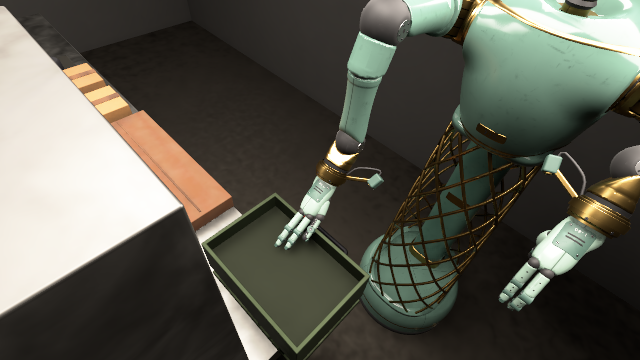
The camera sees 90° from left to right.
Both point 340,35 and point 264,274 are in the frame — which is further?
point 340,35

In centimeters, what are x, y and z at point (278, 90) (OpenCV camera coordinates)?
(-30.3, -65.3, 235.8)

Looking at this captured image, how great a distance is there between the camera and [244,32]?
2.493 m

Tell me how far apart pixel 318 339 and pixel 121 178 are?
493 millimetres

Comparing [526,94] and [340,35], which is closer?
[526,94]

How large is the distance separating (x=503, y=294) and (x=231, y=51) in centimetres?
272.0

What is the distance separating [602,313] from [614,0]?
148.8 cm

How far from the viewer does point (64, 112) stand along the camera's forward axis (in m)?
0.187

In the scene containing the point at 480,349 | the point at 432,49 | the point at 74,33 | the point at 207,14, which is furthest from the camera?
the point at 207,14

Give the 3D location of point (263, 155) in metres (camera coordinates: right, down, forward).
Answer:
(-0.335, -0.145, 1.917)

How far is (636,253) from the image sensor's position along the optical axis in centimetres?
133.3

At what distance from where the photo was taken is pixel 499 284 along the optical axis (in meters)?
1.481

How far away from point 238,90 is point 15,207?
2322 millimetres

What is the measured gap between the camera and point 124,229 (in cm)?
14.0

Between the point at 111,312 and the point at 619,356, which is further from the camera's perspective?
the point at 619,356

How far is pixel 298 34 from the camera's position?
6.825ft

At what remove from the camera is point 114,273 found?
143 millimetres

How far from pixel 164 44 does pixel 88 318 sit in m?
3.030

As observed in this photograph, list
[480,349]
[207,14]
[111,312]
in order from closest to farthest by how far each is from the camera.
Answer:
[111,312] < [480,349] < [207,14]

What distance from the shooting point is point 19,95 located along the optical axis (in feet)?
0.636

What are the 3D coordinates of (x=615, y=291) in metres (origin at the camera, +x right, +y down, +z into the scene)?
(1.351, 0.510, 1.478)

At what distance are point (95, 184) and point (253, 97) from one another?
2236 mm

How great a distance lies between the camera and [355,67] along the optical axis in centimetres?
48.7
